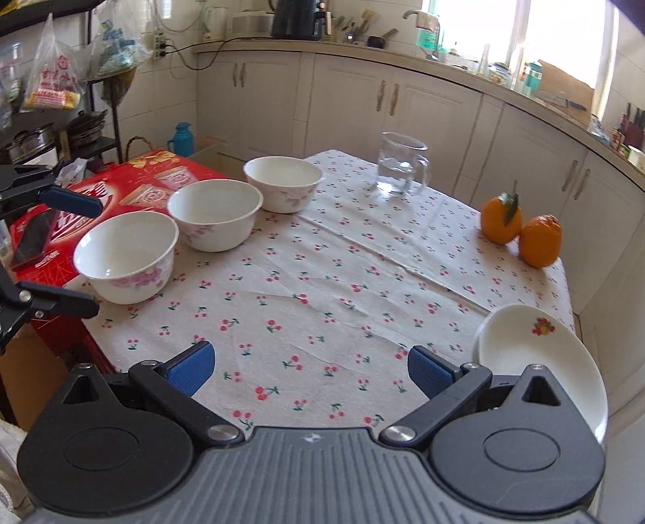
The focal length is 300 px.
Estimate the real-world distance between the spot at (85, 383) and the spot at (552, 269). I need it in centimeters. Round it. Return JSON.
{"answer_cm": 61}
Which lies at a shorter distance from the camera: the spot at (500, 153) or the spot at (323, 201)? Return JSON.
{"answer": "spot at (323, 201)"}
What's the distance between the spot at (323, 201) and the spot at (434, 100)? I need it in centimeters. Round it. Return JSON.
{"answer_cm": 89}
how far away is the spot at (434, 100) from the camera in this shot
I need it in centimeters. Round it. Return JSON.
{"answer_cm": 95}
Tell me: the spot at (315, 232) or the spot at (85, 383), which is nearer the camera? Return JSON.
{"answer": "spot at (85, 383)"}
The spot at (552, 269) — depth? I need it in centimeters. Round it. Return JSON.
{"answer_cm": 42}
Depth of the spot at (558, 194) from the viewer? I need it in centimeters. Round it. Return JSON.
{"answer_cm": 84}
